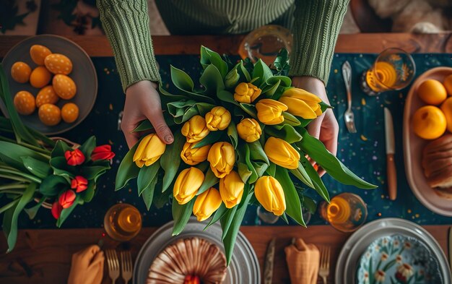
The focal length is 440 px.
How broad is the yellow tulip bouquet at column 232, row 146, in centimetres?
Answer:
28.6 cm
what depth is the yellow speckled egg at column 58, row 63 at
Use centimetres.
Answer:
82.8 cm
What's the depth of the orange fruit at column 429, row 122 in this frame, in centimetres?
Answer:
82.4 cm
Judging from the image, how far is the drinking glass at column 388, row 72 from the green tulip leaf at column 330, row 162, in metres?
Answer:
0.374 m
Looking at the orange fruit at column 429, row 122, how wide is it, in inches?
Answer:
2.6 in
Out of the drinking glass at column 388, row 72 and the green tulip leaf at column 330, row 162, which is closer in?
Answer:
The green tulip leaf
